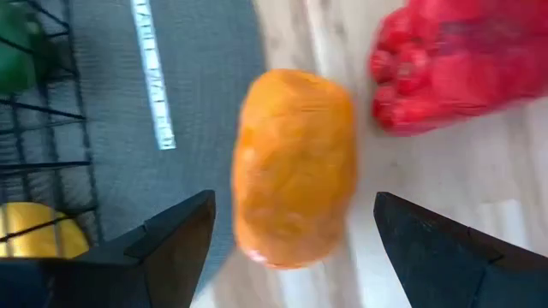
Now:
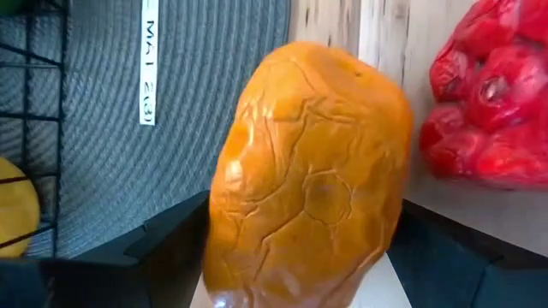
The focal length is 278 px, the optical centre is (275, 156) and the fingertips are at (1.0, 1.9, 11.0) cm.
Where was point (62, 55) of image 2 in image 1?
[79, 109]
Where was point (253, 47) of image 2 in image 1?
[240, 74]
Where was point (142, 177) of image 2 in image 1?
[172, 191]
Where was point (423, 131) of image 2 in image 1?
[373, 104]
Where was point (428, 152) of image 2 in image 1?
[378, 118]
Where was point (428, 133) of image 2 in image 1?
[376, 105]
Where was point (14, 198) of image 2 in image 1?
[63, 235]
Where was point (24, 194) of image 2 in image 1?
[70, 232]
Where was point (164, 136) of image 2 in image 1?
[184, 154]
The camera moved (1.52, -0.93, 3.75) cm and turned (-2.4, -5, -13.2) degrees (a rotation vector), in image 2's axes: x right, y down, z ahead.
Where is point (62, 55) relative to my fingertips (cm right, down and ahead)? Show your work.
Same point in image 1: (79, 109)
Lens distortion: small
Without the rotation = (79, 109) rotated by (2.4, 5, 13.2) degrees = (127, 61)
Disparity in x = 127 - 62 = 65 px
Pixels from centre = 127 - 275 = -148 px
Depth = (focal length * move right - pixels from centre * move ahead) / disparity = (278 * 1.52 - (-148) * 3.75) / 65 = (422.56 - (-555)) / 65 = 977.56 / 65 = 15.0 cm
Right of the camera ≈ -11.7 cm
Down from the camera ≈ -5.6 cm
Offset = (right, down, depth) - fingertips = (-11.7, -5.6, 15.0) - (1.0, 1.9, 11.0) = (-12.7, -7.5, 4.0) cm
Is that point where the fingertips would close? no
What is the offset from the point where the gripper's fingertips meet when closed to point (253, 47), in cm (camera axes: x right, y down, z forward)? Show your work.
Same point in image 1: (240, 74)
Lens distortion: small
Without the rotation = (240, 74) rotated by (2.4, 5, 13.2) degrees = (285, 59)
Disparity in x = 285 - 253 = 32 px
Pixels from centre = 285 - 275 = 10 px
Depth = (focal length * move right - pixels from centre * move ahead) / disparity = (278 * 1.52 - 10 * 3.75) / 32 = (422.56 - 37.5) / 32 = 385.06 / 32 = 12.0 cm
Right of the camera = (x - centre x) * depth / focal length = (253 - 275) * 12.0 / 278 = -0.9 cm
Down from the camera = (y - centre y) * depth / focal length = (47 - 156) * 12.0 / 278 = -4.7 cm
Offset = (right, down, depth) - fingertips = (-0.9, -4.7, 12.0) - (1.0, 1.9, 11.0) = (-1.9, -6.6, 1.0) cm
Is that point where the fingertips would close? no
